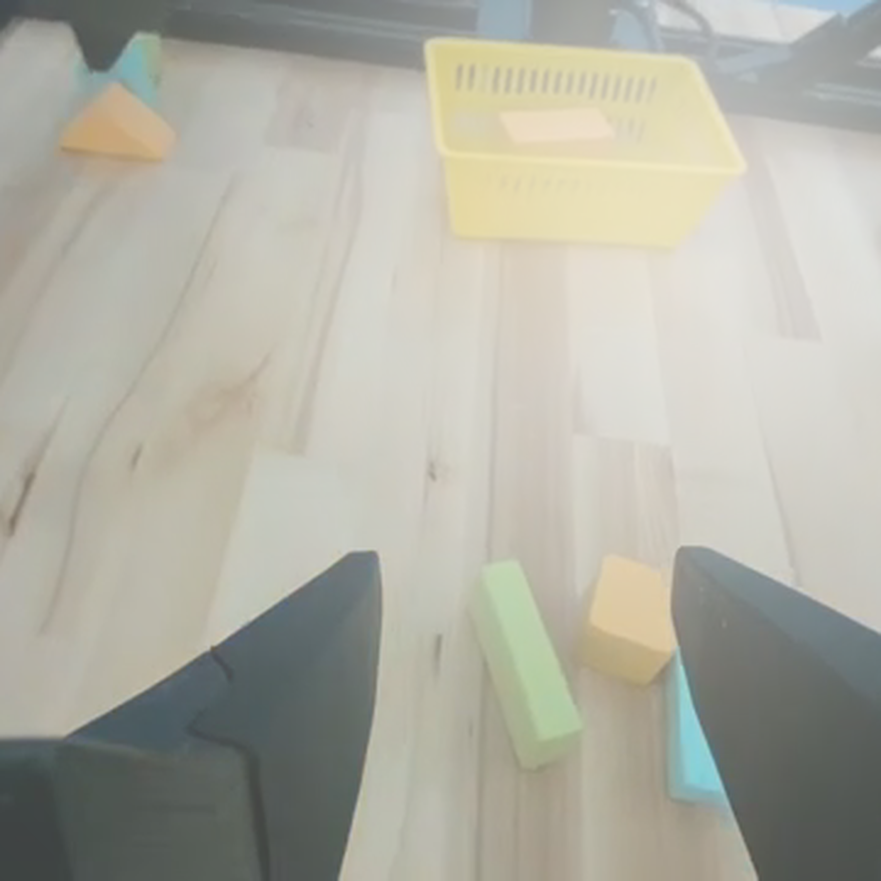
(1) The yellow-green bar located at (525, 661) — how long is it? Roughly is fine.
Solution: About 6 centimetres.
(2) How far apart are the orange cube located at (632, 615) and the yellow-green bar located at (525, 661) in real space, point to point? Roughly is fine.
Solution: About 4 centimetres.
